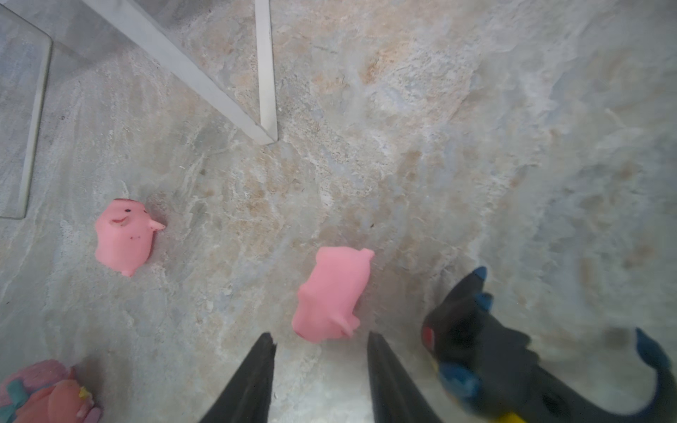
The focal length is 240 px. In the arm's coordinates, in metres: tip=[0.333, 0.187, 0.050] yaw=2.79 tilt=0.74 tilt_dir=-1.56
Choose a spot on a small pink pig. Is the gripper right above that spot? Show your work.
Small pink pig: pixel (125, 225)
Spot straight below the gripper: (333, 338)
Offset right in the picture ≈ -0.143 m
Offset up in the picture ≈ 0.054 m
Picture right, in the arm's axes = (cos(yaw), sin(yaw)) = (cos(2.79), sin(2.79)) = (-0.939, 0.344)
Picture up, in the arm's axes = (-sin(yaw), cos(yaw)) = (-0.344, -0.939)
Move = offset right · picture right + offset up · picture up = -0.143 · (-0.939, 0.344) + 0.054 · (-0.344, -0.939) = (0.116, -0.100) m
Target = tip + move = (0.333, 0.187) + (0.116, -0.100) = (0.449, 0.087) m
Distance to move = √(0.116² + (-0.100)²) = 0.153 m
Lined up (within 0.02 m)? 0.153 ≥ 0.02, so no
